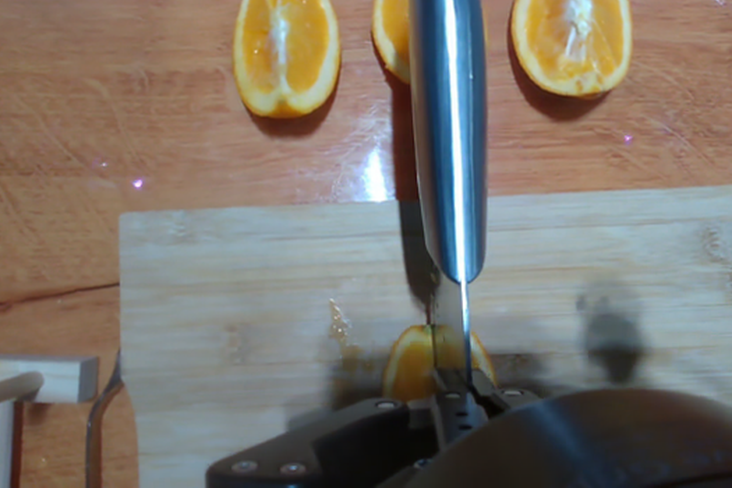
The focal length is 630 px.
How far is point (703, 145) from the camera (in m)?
0.309
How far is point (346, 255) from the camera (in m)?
0.294
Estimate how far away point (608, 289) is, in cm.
28.9
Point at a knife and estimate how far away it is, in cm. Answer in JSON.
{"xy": [456, 85], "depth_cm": 20.0}
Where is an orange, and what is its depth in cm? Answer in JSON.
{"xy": [285, 27], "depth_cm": 28.4}
